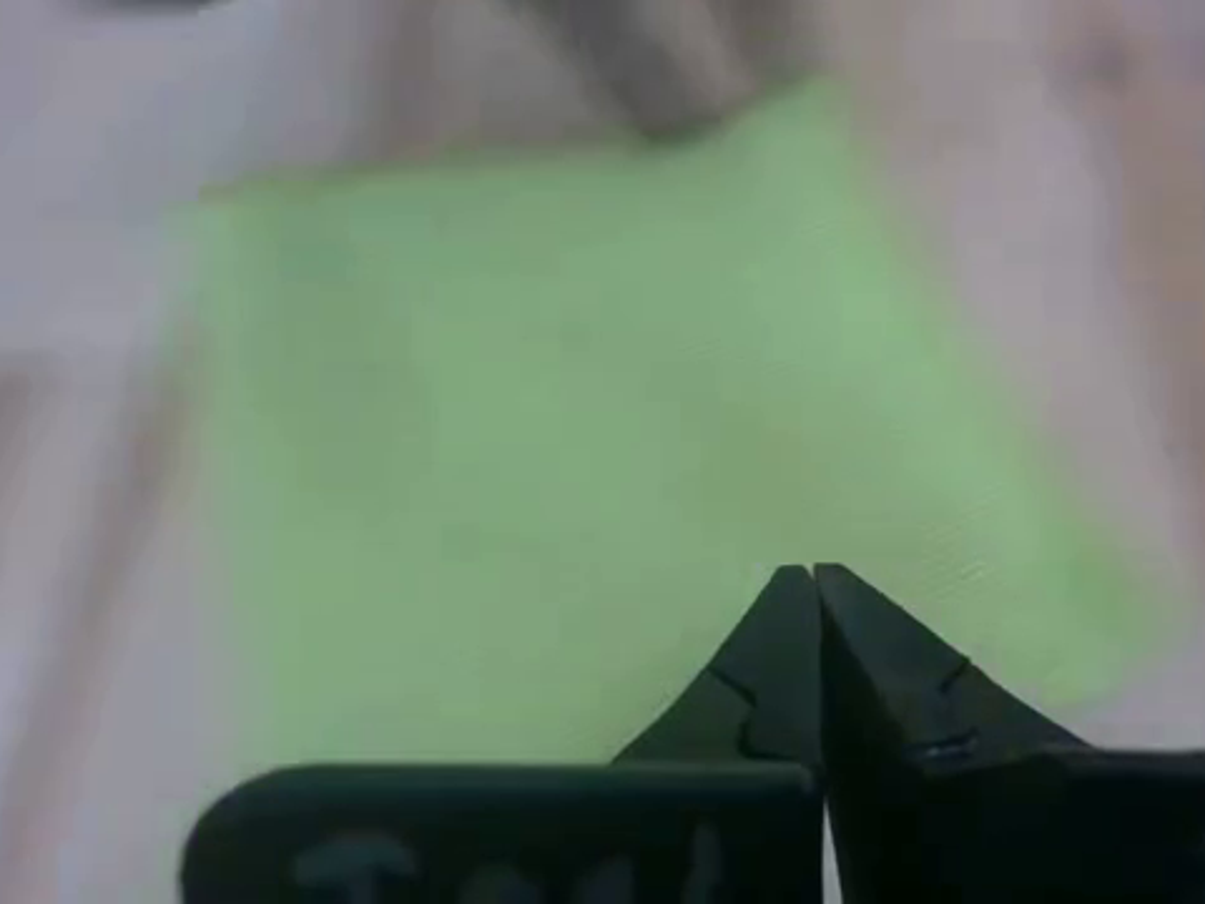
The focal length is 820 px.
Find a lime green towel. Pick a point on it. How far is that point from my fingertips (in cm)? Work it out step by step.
Where the fingertips would meet: at (803, 595), depth ≈ 10.9 cm
Lime green towel: at (596, 380), depth ≈ 18.2 cm
Forward = object depth - fingertip depth = 18.2 - 10.9 = 7.3 cm
Right of the fingertips ≈ -3.9 cm
Down from the fingertips ≈ -3.5 cm
Distance = √(forward² + right² + down²) = √(7.3² + (-3.9)² + (-3.5)²) = 9.0 cm
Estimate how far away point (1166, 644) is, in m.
0.167
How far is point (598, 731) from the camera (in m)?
0.148
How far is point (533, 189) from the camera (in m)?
0.206
